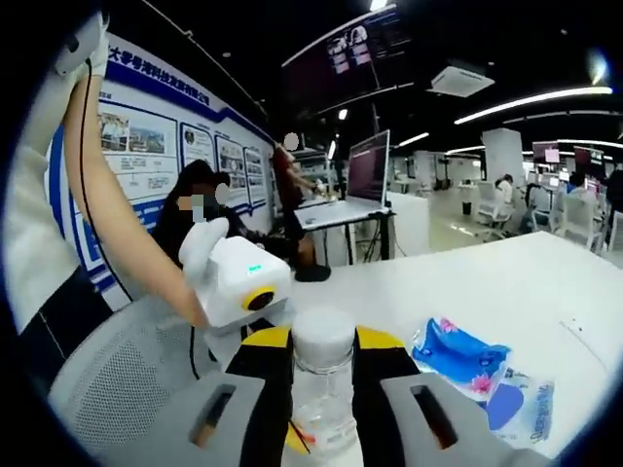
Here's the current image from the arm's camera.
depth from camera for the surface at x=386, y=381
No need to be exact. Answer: Roughly 6 centimetres
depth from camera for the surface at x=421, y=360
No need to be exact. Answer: Roughly 19 centimetres
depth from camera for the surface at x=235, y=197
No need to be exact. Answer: Roughly 284 centimetres
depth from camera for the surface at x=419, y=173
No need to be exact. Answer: Roughly 478 centimetres
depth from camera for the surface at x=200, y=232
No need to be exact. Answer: Roughly 12 centimetres
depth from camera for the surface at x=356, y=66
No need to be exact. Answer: Roughly 50 centimetres
